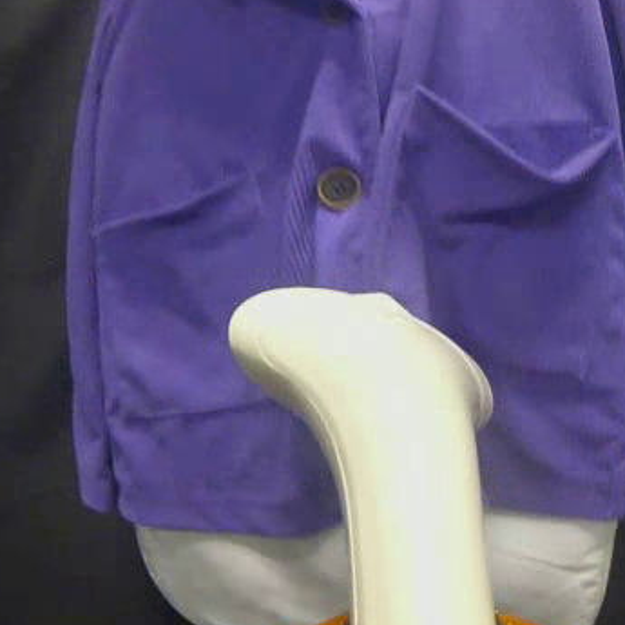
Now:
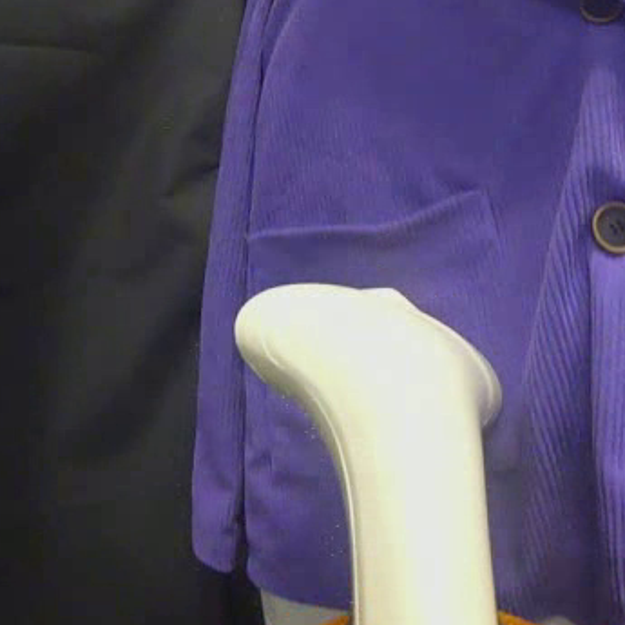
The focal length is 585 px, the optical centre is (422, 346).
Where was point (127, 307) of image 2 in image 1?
[40, 306]
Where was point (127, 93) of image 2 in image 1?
[24, 114]
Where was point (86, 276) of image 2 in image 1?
[1, 282]
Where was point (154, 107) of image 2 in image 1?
[49, 125]
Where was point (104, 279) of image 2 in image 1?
[17, 283]
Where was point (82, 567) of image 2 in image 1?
[27, 547]
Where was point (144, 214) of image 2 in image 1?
[47, 222]
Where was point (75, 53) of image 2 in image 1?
out of view
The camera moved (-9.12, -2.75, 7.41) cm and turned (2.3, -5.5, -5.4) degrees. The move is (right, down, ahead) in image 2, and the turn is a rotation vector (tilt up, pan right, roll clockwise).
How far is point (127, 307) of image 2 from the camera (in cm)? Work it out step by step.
Same point in image 1: (40, 306)
Lens distortion: too large to triangulate
Depth ~ 69.9 cm
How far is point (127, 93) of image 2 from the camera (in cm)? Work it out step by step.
Same point in image 1: (24, 114)
Lens distortion: too large to triangulate
Depth ~ 64.5 cm
